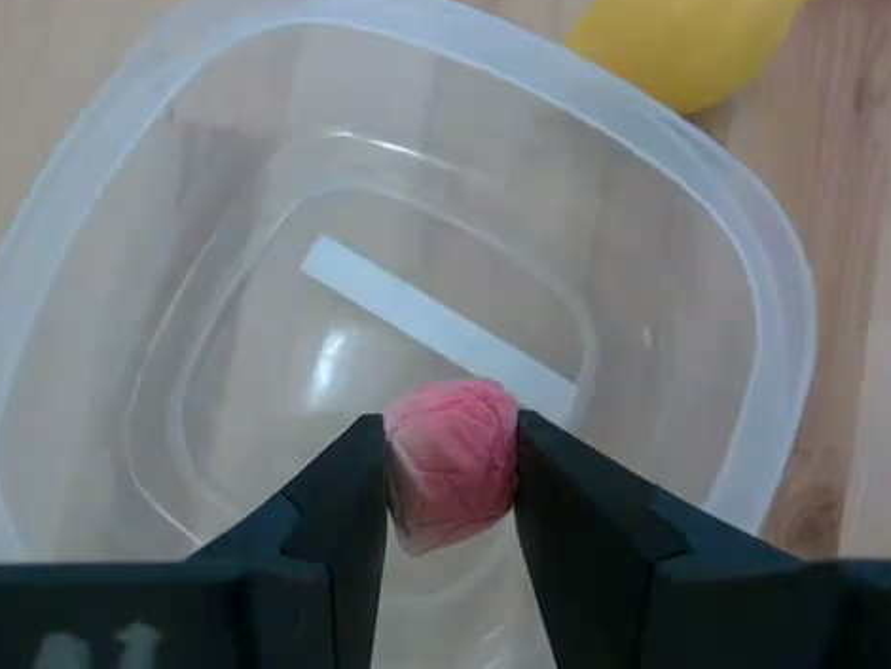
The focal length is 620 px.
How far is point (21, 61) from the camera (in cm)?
19.7
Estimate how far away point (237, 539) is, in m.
0.063
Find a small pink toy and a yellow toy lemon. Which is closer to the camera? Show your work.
Small pink toy: pixel (452, 421), depth ≈ 10.1 cm
Yellow toy lemon: pixel (683, 40), depth ≈ 14.6 cm
Compare the depths: 10.1 < 14.6
Answer: small pink toy
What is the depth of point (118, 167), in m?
0.191
